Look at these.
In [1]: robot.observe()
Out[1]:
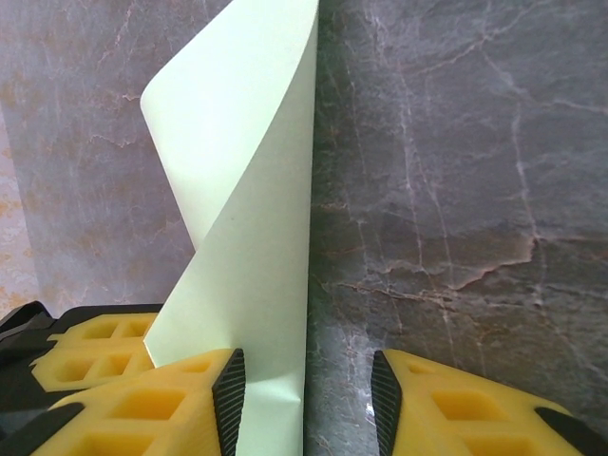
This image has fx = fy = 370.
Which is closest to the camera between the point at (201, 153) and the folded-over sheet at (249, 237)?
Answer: The folded-over sheet at (249, 237) is closer.
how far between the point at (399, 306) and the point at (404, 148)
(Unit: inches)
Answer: 1.4 in
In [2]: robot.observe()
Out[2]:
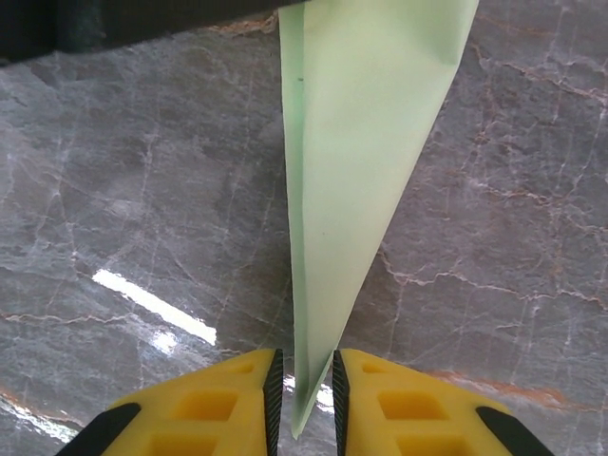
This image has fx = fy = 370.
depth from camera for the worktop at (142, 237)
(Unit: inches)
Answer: 4.0 in from the camera.
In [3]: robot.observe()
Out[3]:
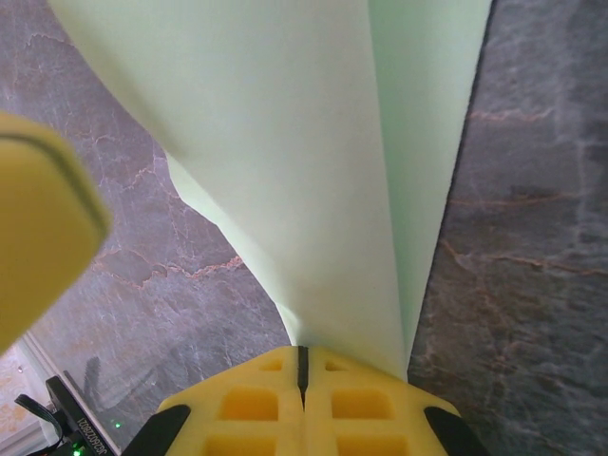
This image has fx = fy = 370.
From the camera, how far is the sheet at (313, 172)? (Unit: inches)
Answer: Estimated at 2.7 in.
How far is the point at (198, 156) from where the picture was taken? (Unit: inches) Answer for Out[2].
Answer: It's about 3.8 in away.
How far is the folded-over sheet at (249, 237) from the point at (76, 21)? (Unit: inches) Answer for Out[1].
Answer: Approximately 7.6 in.
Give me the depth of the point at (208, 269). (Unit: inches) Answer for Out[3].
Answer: The depth is 4.5 in.
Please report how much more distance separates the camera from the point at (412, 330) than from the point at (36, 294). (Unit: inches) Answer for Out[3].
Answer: That's about 1.2 in.
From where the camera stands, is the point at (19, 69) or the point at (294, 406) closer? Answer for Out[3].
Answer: Pretty sure it's the point at (294, 406).
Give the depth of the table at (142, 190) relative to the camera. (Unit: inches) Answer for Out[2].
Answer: It's roughly 3.9 in from the lens.
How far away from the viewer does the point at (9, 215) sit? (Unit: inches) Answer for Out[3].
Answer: Roughly 1.5 in from the viewpoint.
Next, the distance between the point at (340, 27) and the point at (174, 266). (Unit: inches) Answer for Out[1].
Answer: ~5.1 in
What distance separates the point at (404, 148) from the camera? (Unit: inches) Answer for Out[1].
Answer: Estimated at 3.1 in.
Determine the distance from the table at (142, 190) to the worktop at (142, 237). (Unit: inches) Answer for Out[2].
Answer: approx 0.5 in
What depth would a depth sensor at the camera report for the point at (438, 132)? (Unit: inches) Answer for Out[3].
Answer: Roughly 2.2 in.
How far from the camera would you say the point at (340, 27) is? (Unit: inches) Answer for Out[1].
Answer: About 3.3 in.
